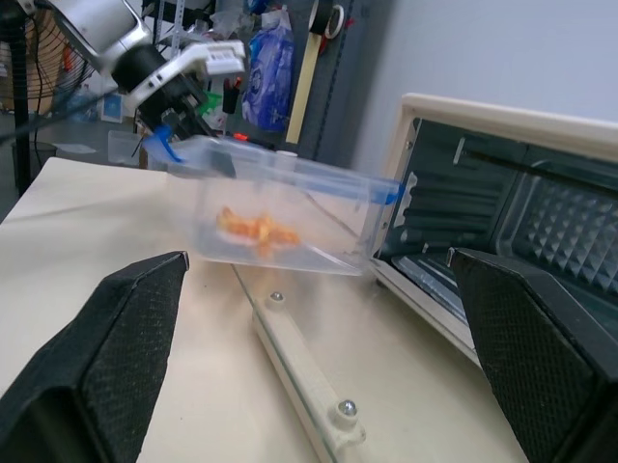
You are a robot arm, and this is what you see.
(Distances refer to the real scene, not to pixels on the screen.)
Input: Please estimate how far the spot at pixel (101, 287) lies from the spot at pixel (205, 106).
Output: The real-world distance between the spot at pixel (101, 287) and the spot at pixel (205, 106) is approximately 32.6 centimetres.
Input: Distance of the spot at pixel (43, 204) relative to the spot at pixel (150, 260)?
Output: The distance separating the spot at pixel (150, 260) and the spot at pixel (43, 204) is roughly 45.7 centimetres.
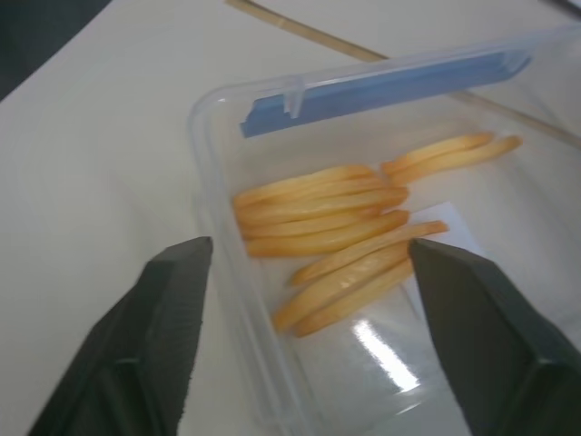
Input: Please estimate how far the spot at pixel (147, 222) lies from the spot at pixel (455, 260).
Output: The real-world distance between the spot at pixel (147, 222) and the spot at pixel (455, 260) is approximately 13.7 centimetres.
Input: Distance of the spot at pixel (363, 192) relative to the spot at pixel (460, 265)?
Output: The distance separating the spot at pixel (460, 265) and the spot at pixel (363, 192) is roughly 10.0 centimetres.
